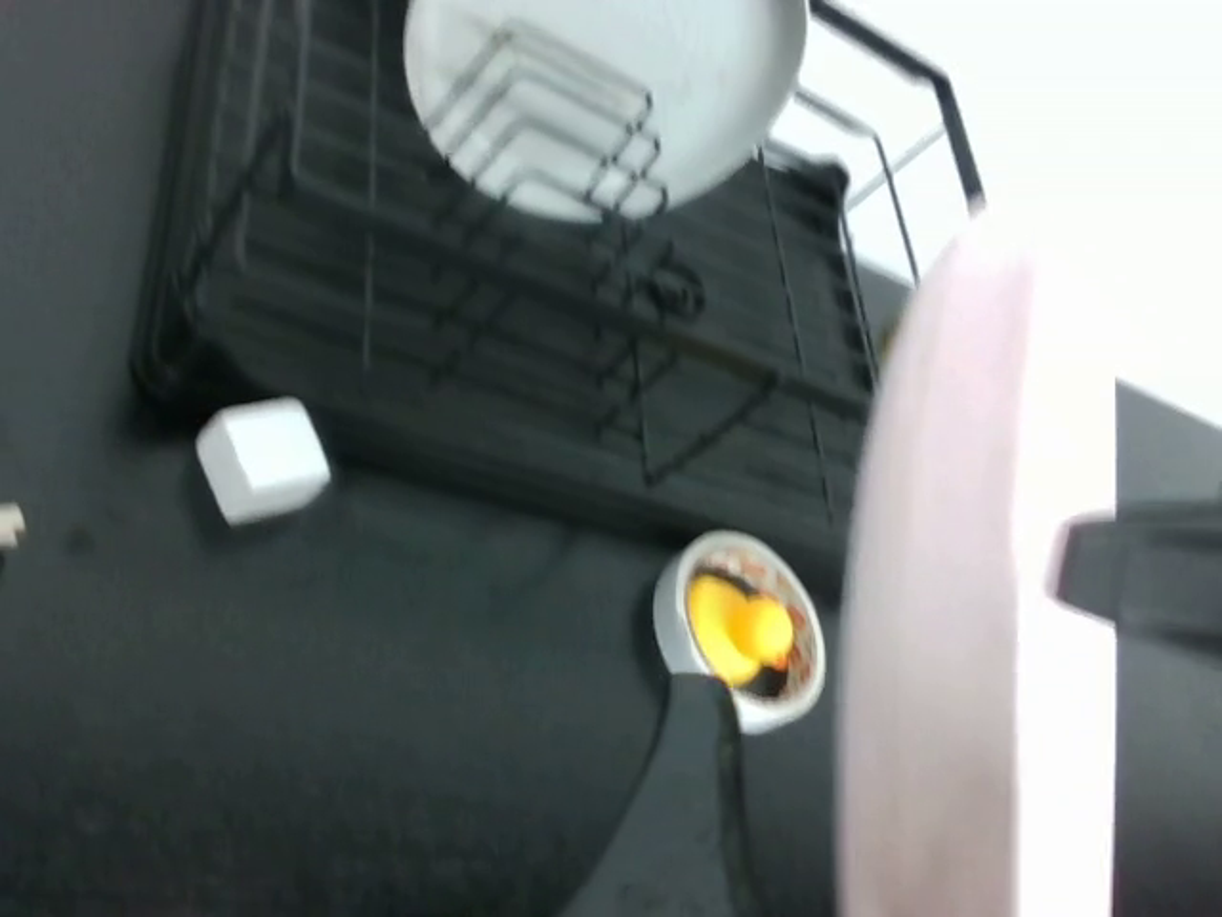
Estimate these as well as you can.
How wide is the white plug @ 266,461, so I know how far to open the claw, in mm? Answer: about 45 millimeters
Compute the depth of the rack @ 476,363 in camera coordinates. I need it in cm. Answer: about 54.9 centimeters
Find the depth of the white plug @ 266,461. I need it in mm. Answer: about 441 millimeters
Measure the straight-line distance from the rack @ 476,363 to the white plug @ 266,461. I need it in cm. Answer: about 13.6 centimeters
